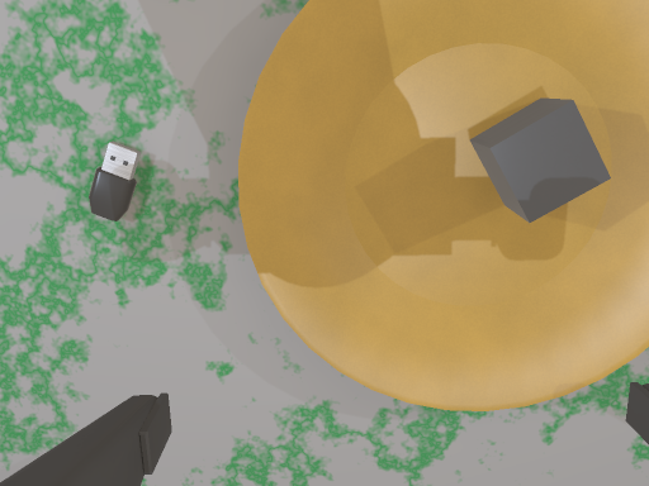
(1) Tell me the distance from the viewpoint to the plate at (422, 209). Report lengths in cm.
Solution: 22.9 centimetres from the camera.
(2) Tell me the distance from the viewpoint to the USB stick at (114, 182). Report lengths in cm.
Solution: 22.5 centimetres from the camera.
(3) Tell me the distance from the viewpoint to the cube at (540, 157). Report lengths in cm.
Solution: 19.1 centimetres from the camera.
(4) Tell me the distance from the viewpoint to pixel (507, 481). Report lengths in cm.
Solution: 26.8 centimetres from the camera.
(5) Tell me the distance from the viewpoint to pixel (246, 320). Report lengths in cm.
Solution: 24.8 centimetres from the camera.
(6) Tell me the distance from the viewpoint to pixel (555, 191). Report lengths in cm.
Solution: 19.4 centimetres from the camera.
